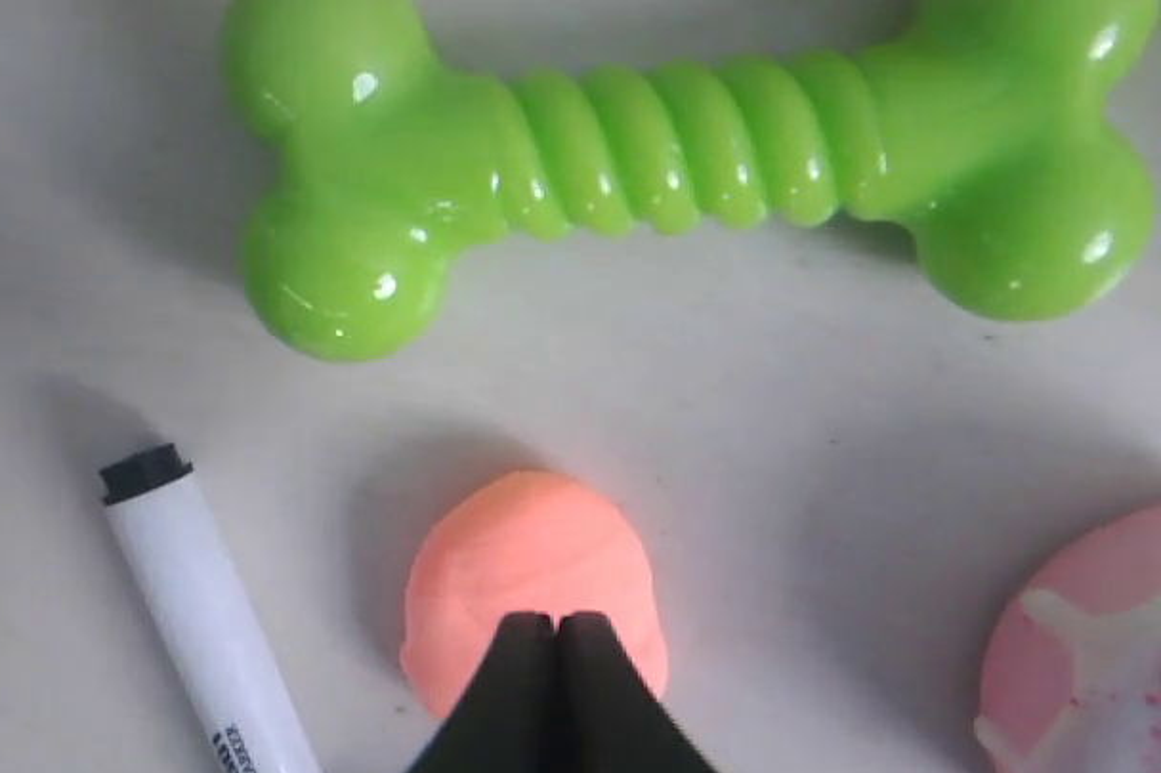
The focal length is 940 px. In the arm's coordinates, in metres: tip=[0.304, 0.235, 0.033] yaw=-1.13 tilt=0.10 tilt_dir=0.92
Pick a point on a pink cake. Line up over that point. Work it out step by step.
Pink cake: at (1070, 720)
Where the gripper would land: (563, 572)
Gap right in the image: about 0.075 m
Gap up in the image: about -0.013 m
Image right, in the arm's axes = (cos(yaw), sin(yaw)) = (cos(-1.13), sin(-1.13)) = (0.427, -0.904)
Image up, in the arm's axes = (-sin(yaw), cos(yaw)) = (0.904, 0.427)
Move = gap right * image right + gap up * image up = 0.075 * (0.427, -0.904) + (-0.013) * (0.904, 0.427) = (0.020, -0.073) m
Target = tip + move = (0.304, 0.235) + (0.020, -0.073) = (0.324, 0.162) m
Distance to move = sqrt(0.020^2 + (-0.073)^2) = 0.076 m
Lined up already (within 0.02 m)? 0.076 >= 0.02, so no
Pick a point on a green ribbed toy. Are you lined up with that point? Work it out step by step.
Green ribbed toy: at (963, 132)
Where the gripper would land: (563, 572)
Gap right in the image: about 0.053 m
Gap up in the image: about 0.069 m
Image right, in the arm's axes = (cos(yaw), sin(yaw)) = (cos(-1.13), sin(-1.13)) = (0.427, -0.904)
Image up, in the arm's axes = (-sin(yaw), cos(yaw)) = (0.904, 0.427)
Move = gap right * image right + gap up * image up = 0.053 * (0.427, -0.904) + 0.069 * (0.904, 0.427) = (0.085, -0.018) m
Target = tip + move = (0.304, 0.235) + (0.085, -0.018) = (0.389, 0.217) m
Distance to move = sqrt(0.085^2 + (-0.018)^2) = 0.087 m
Lined up (within 0.02 m)? 0.087 >= 0.02, so no
